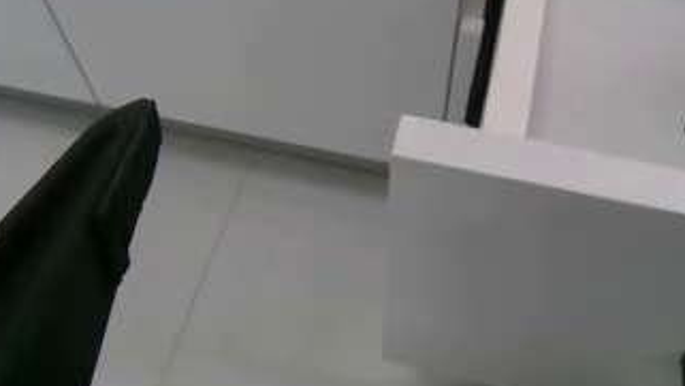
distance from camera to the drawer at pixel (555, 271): 279mm
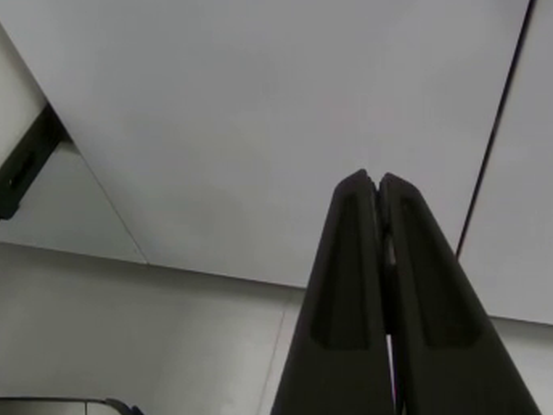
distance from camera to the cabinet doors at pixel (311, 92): 415mm
